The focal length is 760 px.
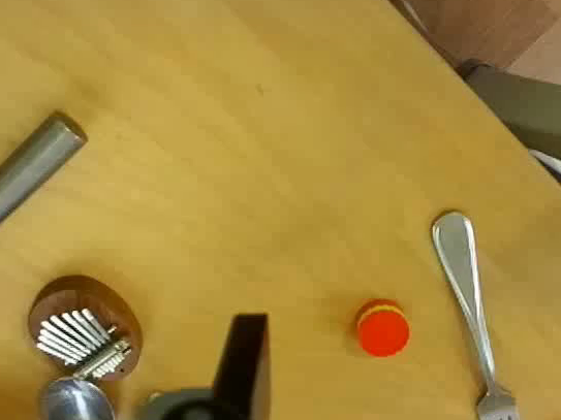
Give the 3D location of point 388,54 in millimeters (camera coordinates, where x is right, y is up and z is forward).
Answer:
(58, 83, 406)

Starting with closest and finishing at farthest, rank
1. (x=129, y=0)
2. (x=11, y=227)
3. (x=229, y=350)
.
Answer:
(x=229, y=350) → (x=129, y=0) → (x=11, y=227)

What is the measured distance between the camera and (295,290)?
45.9cm

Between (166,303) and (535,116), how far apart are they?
283 millimetres

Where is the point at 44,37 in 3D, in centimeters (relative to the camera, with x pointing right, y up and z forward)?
(-11.8, 8.7, 39.7)

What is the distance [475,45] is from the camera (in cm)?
122.6

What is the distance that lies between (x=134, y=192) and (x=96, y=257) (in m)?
0.047

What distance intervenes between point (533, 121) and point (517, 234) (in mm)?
110

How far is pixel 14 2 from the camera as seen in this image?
39.0 cm

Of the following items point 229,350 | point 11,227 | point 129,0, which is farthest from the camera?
point 11,227

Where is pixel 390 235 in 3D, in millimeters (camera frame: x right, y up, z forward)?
(65, -16, 447)

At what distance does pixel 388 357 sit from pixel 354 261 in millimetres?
74

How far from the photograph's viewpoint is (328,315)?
46.7 centimetres

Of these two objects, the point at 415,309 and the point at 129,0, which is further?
the point at 415,309

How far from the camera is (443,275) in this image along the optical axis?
0.459 metres

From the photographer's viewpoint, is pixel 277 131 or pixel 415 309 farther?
pixel 415 309

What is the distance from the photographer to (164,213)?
43.6cm

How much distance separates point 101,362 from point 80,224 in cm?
8.3

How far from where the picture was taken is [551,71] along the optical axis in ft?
4.082

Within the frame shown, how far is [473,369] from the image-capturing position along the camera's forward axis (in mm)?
488

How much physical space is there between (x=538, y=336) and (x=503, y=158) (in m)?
0.129

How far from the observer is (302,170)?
0.430m

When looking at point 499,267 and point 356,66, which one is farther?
point 499,267
